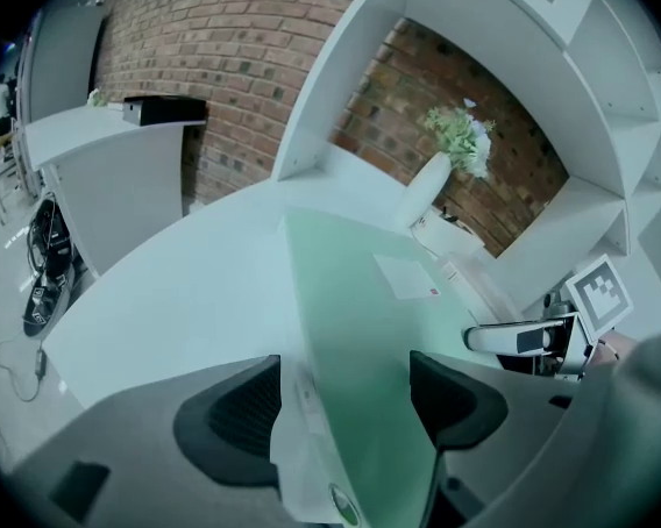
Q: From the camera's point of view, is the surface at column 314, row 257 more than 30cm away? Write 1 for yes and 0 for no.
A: 0
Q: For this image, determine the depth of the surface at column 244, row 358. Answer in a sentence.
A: The surface at column 244, row 358 sits about 10.6cm away.
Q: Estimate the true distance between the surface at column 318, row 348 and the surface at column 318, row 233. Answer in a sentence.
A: They're about 10.9cm apart.
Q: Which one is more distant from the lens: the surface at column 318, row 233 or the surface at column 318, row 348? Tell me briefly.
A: Probably the surface at column 318, row 233.
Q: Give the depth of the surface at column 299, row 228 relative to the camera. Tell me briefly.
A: Approximately 16.3cm.
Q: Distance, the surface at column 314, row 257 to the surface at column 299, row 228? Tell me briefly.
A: About 3.8cm, straight-line.
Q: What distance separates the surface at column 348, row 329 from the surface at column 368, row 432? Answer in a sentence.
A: I'd say 6.2cm.
